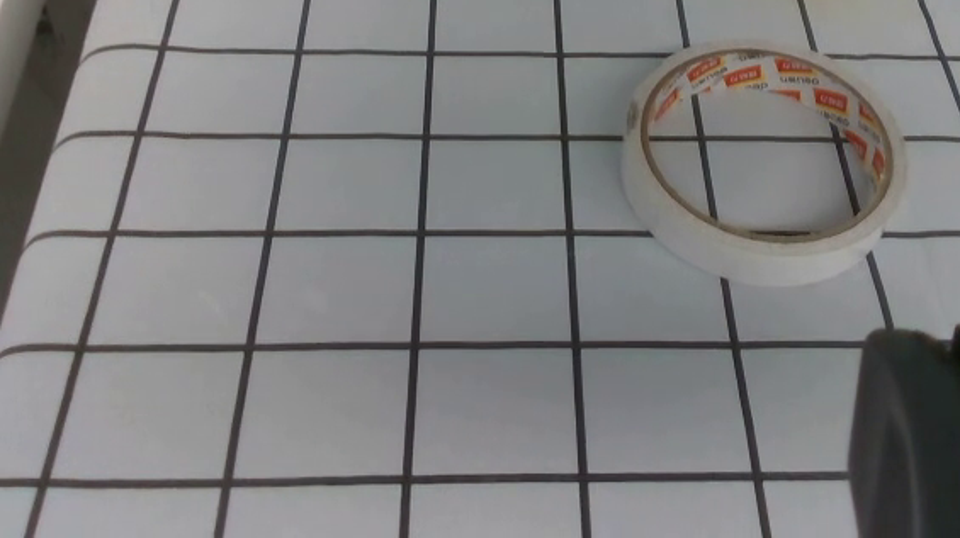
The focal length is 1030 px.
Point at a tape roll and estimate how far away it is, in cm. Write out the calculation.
Pixel: (765, 258)
Edge pixels: (627, 130), (899, 198)
Size in pixels = sqrt((899 - 627)**2 + (198 - 130)**2) = 280 px
Physical size ~ 9.5 cm
Depth = focal length * physical size / size in pixels = 1030 * 9.5 / 280 = 34.9 cm
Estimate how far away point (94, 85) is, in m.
0.392
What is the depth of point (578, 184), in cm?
37.3
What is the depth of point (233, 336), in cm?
32.7
